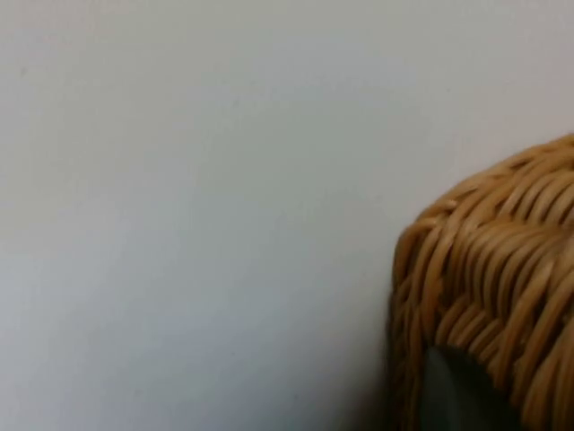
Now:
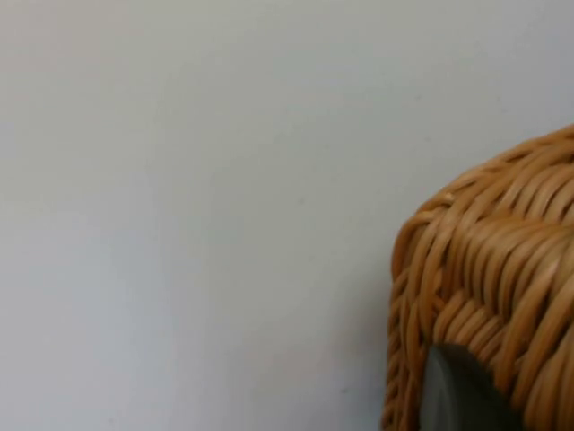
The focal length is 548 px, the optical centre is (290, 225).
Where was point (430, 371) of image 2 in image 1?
on the gripper
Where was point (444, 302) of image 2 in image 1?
moved
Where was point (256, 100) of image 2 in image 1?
[461, 60]
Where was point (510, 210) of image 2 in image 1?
moved
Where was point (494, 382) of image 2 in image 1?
on the gripper
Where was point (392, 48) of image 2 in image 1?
out of view
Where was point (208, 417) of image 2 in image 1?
out of view
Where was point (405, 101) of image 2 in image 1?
out of view
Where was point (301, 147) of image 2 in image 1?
[479, 145]
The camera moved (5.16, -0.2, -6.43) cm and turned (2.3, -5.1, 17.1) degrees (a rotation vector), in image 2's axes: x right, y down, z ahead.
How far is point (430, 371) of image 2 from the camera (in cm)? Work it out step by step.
Match in image 1: it moves with the camera, so can't triangulate
Depth by eye ≈ 11.6 cm
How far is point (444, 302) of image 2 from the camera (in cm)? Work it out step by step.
Match in image 1: it moved, so can't triangulate
Depth by eye ≈ 13.4 cm
